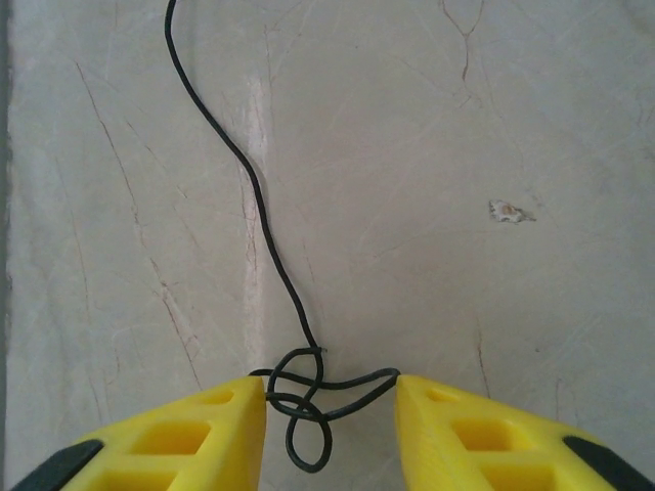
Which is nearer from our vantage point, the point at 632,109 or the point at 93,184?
the point at 632,109

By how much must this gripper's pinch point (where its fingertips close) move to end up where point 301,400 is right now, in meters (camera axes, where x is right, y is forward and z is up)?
(-0.007, 0.016, -0.007)

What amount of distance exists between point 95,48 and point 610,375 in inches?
7.05

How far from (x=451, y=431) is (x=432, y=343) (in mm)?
41

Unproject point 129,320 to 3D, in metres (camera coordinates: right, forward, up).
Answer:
(-0.062, 0.128, -0.024)

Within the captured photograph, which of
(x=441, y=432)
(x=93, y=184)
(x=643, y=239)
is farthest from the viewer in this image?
(x=93, y=184)

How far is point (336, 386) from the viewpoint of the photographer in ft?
0.366

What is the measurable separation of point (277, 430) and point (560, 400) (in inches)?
2.98

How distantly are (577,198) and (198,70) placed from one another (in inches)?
4.47

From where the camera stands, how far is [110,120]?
0.131m

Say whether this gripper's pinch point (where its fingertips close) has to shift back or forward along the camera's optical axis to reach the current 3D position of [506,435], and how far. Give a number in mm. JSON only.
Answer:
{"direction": "back", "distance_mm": 24}

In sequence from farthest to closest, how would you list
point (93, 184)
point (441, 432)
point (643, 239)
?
point (93, 184)
point (643, 239)
point (441, 432)

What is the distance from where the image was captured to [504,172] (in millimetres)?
103

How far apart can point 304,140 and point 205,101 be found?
0.035 meters

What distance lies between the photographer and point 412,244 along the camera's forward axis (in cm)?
10.8

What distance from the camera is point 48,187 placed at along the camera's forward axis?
136mm

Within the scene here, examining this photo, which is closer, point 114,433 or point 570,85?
point 114,433

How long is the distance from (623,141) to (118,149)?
144mm

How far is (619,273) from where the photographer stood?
0.097 meters

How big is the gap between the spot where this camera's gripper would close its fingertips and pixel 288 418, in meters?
0.029

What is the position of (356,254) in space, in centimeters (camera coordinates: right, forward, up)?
(0.9, 11.2, -0.2)

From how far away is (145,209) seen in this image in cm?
12.7

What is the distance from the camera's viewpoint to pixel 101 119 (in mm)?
132

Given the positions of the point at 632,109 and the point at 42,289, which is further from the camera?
the point at 42,289

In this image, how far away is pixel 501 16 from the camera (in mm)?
104

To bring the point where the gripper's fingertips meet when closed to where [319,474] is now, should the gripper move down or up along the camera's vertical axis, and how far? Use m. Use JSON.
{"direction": "down", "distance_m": 0.029}

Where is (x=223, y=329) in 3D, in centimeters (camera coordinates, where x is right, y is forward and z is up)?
(-3.0, 12.0, -2.5)
